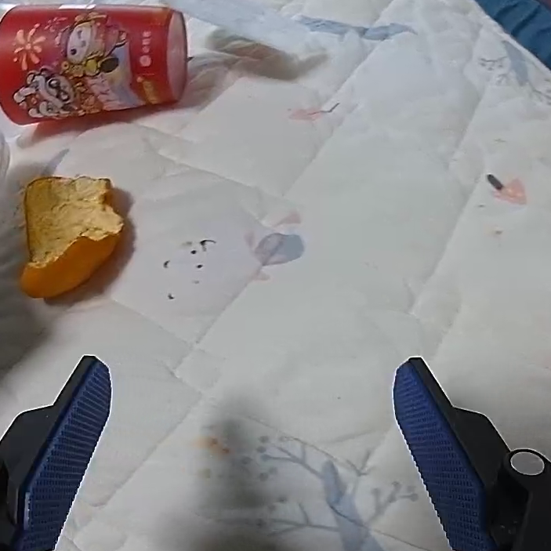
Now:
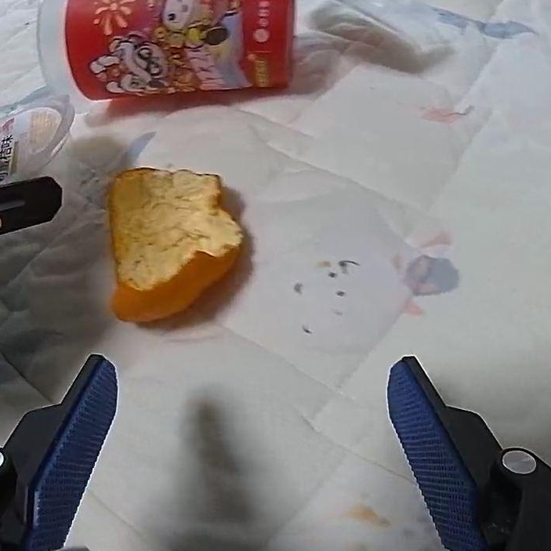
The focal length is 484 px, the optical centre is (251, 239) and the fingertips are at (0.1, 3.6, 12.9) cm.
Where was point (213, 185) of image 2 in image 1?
[103, 186]
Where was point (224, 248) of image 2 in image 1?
[105, 234]
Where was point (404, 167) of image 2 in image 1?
[266, 161]
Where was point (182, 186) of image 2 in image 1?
[82, 190]
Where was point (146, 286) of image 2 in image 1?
[42, 265]
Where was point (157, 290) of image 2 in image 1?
[50, 268]
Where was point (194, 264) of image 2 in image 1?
[76, 246]
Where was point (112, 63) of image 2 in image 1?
[30, 93]
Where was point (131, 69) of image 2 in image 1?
[45, 97]
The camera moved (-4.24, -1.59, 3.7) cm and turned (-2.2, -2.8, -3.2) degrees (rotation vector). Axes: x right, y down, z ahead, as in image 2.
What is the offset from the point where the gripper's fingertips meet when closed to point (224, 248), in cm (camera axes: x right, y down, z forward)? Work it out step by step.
Same point in image 1: (105, 234)
Lens distortion: small
Corrected for the turn = (105, 234) rotated by (2.2, 2.8, 3.2) degrees = (131, 208)
Shift in x = 131 - 224 = -93 px
Pixels from centre = 131 - 251 = -120 px
Depth = (focal length * move right - pixels from centre * move ahead) / shift = (484 * (-4.24) - (-120) * 3.7) / (-93) = (-2052.16 - (-444)) / (-93) = -1608.16 / (-93) = 17.3 cm
Right of the camera = (x - centre x) * depth / focal length = (224 - 251) * 17.3 / 484 = -1.0 cm
Down from the camera = (y - centre y) * depth / focal length = (248 - 239) * 17.3 / 484 = 0.3 cm
From the fingertips = (right, down, depth) - fingertips = (-1.0, 0.3, 17.3) - (0.1, 3.6, 12.9) = (-1.1, -3.3, 4.4) cm
Between the fingers? no
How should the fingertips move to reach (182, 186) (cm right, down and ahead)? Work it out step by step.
Same point in image 1: (82, 190)
Lens distortion: too large to triangulate
Estimated depth ≈ 18.4 cm
Right of the camera = (x - centre x) * depth / focal length = (182 - 251) * 18.4 / 484 = -2.6 cm
Down from the camera = (y - centre y) * depth / focal length = (186 - 239) * 18.4 / 484 = -2.0 cm
From the fingertips = (right, down, depth) - fingertips = (-2.6, -2.0, 18.4) - (0.1, 3.6, 12.9) = (-2.7, -5.6, 5.5) cm
Between the fingers? no
